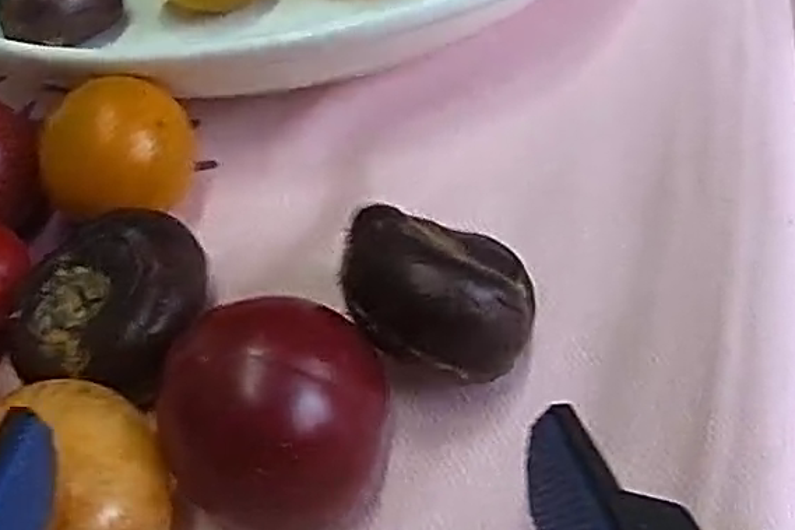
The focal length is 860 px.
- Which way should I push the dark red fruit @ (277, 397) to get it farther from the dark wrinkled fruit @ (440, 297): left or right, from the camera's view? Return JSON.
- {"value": "left"}
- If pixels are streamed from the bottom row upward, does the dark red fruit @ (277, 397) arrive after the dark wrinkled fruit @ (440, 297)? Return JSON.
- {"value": "no"}
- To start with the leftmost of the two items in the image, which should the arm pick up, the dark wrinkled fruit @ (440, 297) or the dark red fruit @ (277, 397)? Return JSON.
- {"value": "the dark red fruit"}
